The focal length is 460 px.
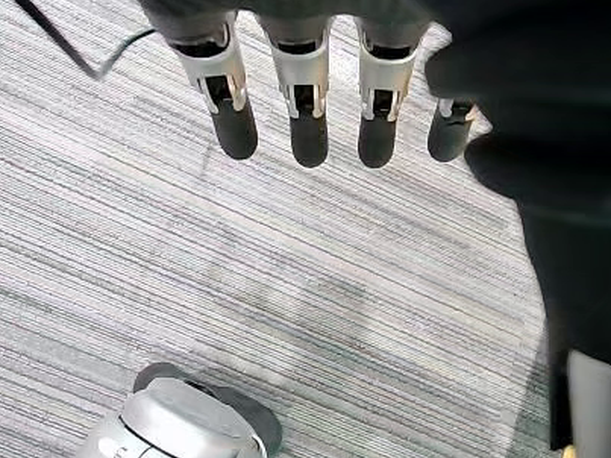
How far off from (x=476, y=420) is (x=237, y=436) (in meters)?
0.407

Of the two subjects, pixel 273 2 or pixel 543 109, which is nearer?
pixel 543 109

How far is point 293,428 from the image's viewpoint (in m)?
0.553

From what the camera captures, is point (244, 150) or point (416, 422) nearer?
point (244, 150)

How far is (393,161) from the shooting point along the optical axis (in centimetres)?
65.5

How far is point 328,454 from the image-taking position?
550 millimetres

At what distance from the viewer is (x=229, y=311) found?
576 millimetres

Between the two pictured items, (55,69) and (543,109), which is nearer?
(543,109)

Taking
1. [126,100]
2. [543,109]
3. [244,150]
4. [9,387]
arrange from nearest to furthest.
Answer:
[543,109]
[244,150]
[9,387]
[126,100]

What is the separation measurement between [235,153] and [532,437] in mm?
600

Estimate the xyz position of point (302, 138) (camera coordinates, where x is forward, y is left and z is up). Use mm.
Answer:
(177, 1, 35)

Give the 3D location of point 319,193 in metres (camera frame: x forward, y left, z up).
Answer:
(0.627, -0.020, 0.049)

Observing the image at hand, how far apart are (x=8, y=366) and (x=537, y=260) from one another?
61.0 centimetres

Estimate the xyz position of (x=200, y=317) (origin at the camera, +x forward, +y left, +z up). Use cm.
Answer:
(57.1, 12.5, -10.7)

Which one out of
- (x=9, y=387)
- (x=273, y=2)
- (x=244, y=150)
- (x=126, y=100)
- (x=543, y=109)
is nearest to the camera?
(x=543, y=109)

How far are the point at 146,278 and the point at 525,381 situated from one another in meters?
0.513

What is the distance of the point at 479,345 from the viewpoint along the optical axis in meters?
0.603

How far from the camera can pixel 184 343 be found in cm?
56.2

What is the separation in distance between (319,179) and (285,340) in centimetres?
21.9

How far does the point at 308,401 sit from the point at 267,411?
0.165ft

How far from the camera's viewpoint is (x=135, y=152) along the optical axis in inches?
23.95

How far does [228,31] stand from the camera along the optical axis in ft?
0.391

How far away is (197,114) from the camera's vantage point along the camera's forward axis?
2.070 feet
